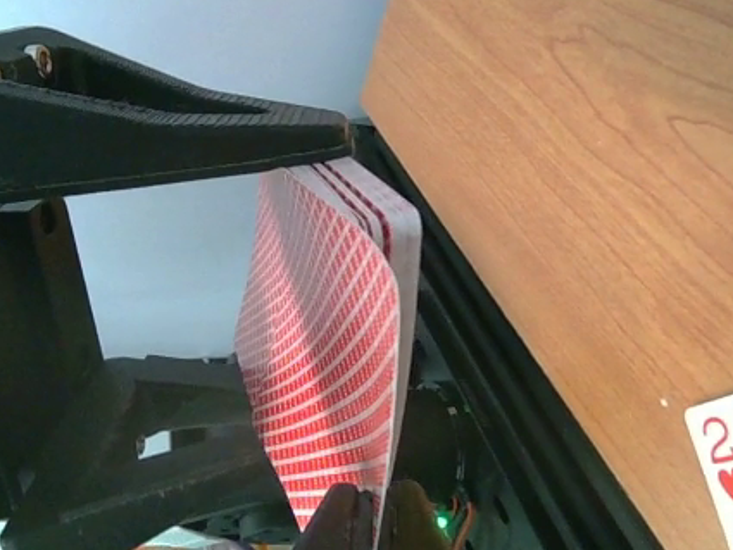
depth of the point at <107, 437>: 15.7cm.
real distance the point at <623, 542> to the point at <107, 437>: 21.1cm.
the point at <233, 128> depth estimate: 11.7cm.
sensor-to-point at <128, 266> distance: 60.2cm.
